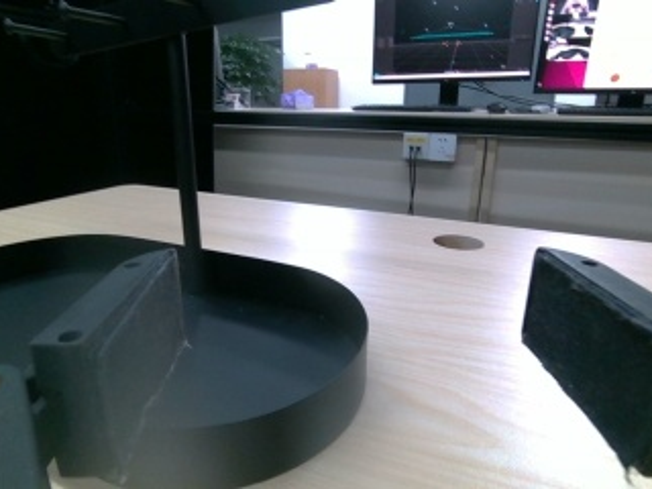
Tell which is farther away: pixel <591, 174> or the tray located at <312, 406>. Pixel <591, 174>, it's more distant.
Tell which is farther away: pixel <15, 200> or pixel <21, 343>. Pixel <15, 200>, it's more distant.
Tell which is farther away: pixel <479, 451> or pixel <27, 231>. Pixel <27, 231>, it's more distant.
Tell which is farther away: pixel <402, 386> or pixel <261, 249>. Pixel <261, 249>, it's more distant.
